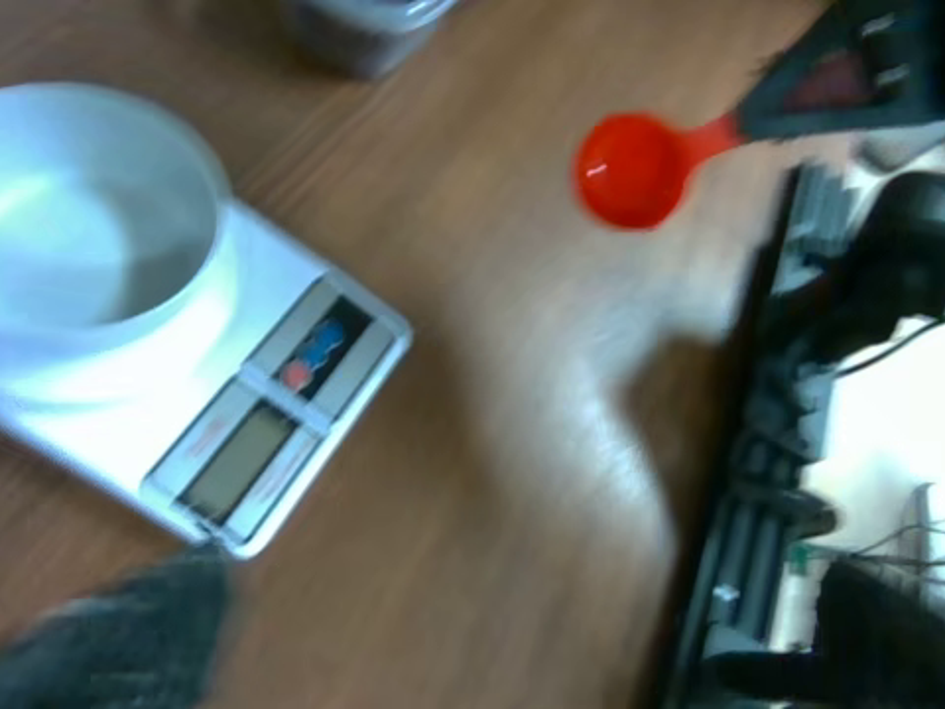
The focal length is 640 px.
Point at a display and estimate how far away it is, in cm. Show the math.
Pixel: (213, 493)
Endpoints: (199, 512), (279, 412)
Apparent span = √((279 − 199)² + (512 − 412)²) = 128 px
Physical span ≈ 5.9 cm
Distance = focal length × physical span ÷ apparent span = 640 × 5.9 ÷ 128 = 29.5 cm
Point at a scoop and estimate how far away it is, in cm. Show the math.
Pixel: (638, 158)
Endpoints: (616, 115), (684, 186)
Apparent span = √((684 − 616)² + (186 − 115)²) = 98 px
Physical span ≈ 4.9 cm
Distance = focal length × physical span ÷ apparent span = 640 × 4.9 ÷ 98 = 32.0 cm
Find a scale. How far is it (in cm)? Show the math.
Pixel: (252, 377)
Endpoints: (71, 467), (249, 209)
Apparent span = √((249 − 71)² + (467 − 209)²) = 313 px
Physical span ≈ 15.8 cm
Distance = focal length × physical span ÷ apparent span = 640 × 15.8 ÷ 313 = 32.3 cm
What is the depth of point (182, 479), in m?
0.299
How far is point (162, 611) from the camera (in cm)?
7.6
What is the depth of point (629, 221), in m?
0.321
